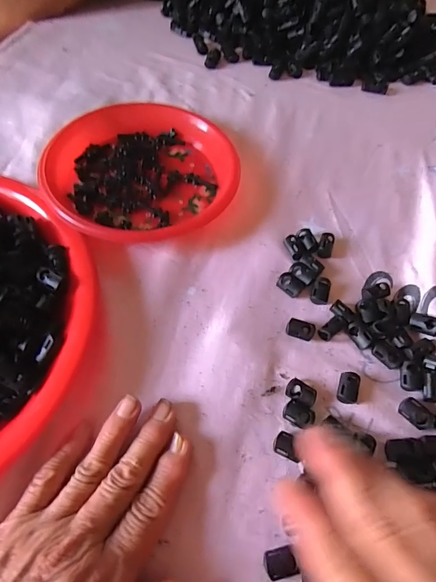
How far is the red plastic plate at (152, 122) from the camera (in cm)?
34.3
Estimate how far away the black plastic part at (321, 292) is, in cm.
29.9
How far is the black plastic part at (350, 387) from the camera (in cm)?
26.3
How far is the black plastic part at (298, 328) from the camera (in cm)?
28.2
